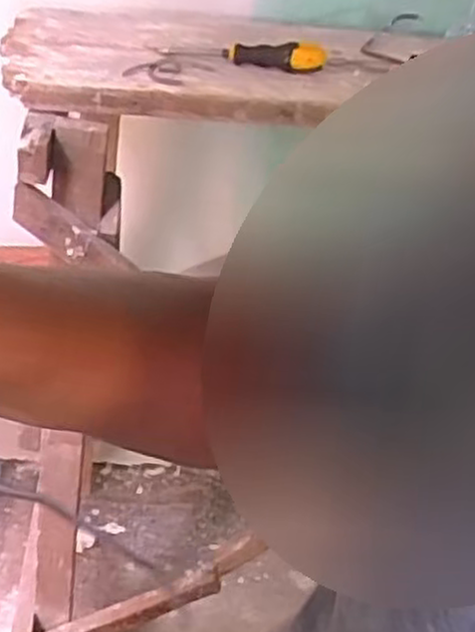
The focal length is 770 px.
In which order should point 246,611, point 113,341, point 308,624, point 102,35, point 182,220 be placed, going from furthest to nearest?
1. point 246,611
2. point 182,220
3. point 102,35
4. point 308,624
5. point 113,341

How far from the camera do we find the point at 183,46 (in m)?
0.921

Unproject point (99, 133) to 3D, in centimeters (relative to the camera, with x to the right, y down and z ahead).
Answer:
(-14.5, -19.0, 81.2)

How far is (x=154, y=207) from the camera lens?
1.317 meters

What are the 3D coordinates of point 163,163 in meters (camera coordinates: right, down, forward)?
(-0.116, -0.239, 1.220)

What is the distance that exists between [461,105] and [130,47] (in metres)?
0.387

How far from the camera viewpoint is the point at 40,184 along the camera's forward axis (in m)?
0.810

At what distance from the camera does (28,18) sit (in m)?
0.964

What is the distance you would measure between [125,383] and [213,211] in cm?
107.0

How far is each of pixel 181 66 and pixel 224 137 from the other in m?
0.301

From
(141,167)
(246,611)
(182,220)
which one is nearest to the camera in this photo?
(141,167)

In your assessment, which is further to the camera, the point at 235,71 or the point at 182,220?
the point at 182,220

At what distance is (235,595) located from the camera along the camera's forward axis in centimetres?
160.0

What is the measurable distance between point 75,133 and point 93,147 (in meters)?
0.026

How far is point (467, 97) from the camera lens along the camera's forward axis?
0.882 m

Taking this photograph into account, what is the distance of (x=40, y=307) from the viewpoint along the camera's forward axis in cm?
27.1

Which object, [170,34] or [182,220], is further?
[182,220]

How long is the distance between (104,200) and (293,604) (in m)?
1.137

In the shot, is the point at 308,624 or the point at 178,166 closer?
the point at 308,624

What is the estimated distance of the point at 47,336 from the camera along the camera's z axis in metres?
0.261

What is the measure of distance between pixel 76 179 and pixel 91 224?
0.171 feet

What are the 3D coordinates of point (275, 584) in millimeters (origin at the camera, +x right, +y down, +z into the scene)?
(81, 577, 1629)

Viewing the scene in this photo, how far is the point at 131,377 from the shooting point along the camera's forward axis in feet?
0.995
